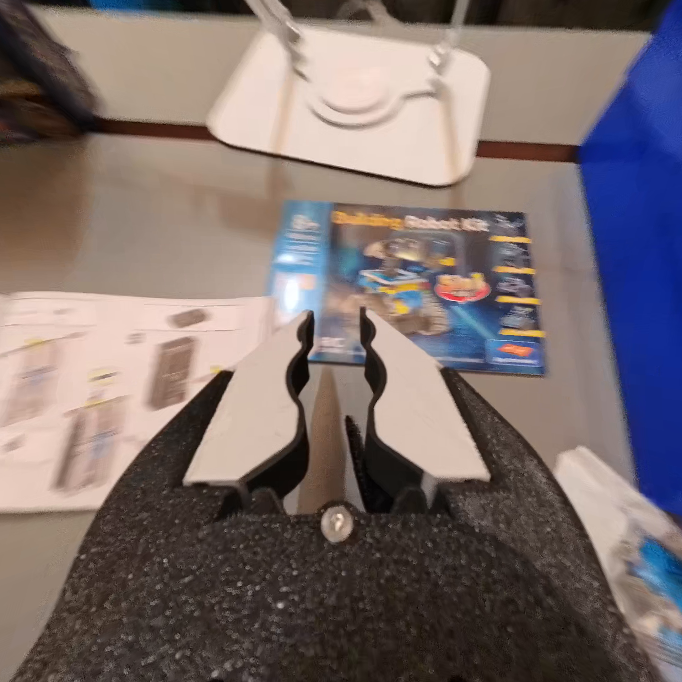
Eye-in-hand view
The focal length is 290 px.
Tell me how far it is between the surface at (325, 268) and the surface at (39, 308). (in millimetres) 188 millimetres
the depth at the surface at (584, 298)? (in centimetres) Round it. 20 centimetres
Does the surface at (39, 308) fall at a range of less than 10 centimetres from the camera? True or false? false
